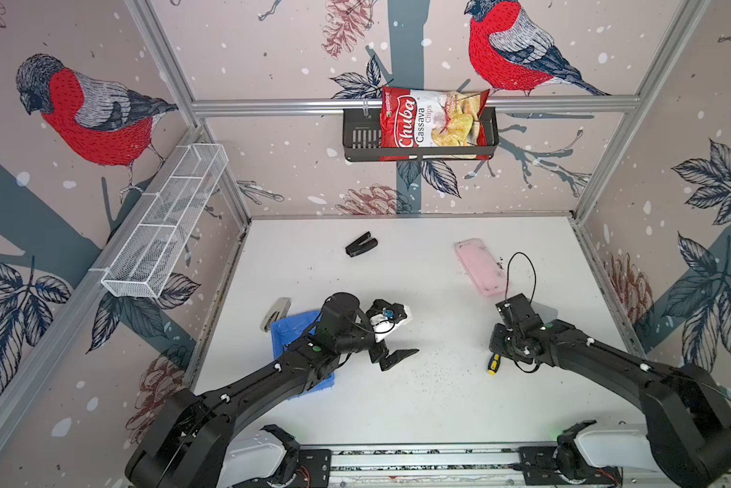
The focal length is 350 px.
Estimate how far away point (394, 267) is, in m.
1.10
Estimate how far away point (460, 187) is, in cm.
120.8
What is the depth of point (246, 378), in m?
0.52
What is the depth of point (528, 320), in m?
0.71
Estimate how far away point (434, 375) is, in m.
0.88
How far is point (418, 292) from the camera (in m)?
1.04
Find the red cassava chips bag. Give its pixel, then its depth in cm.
(410, 118), 89.2 cm
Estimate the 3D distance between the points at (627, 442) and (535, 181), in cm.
83.8
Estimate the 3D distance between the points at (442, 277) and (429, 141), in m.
0.40
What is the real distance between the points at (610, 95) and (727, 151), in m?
0.34
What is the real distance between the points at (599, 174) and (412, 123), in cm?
65.5
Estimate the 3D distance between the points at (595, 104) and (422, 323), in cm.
75.1
